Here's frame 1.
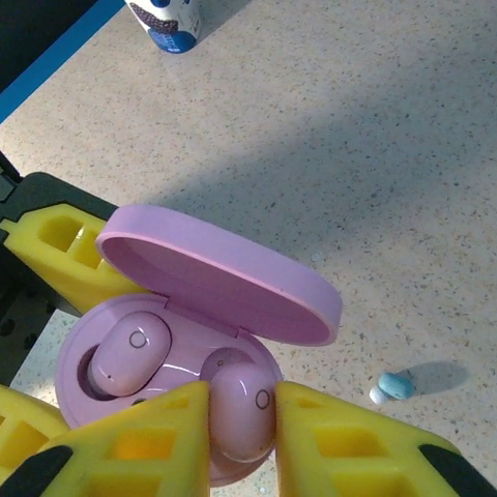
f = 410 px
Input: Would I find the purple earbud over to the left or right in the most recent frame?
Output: left
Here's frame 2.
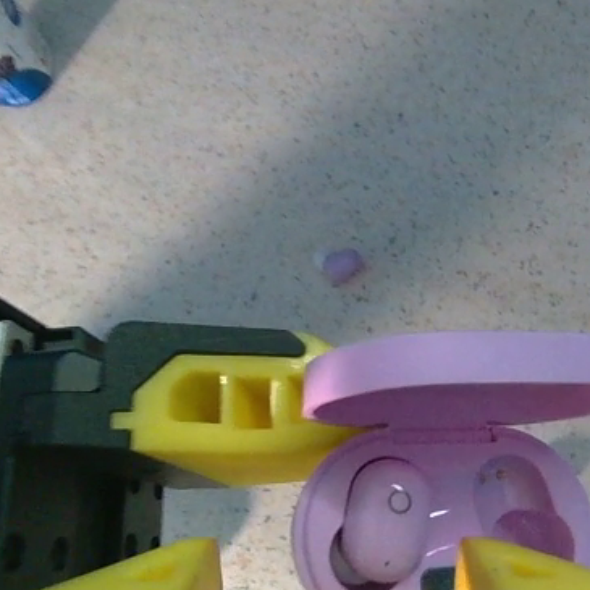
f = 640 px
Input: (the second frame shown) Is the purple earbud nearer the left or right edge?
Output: right
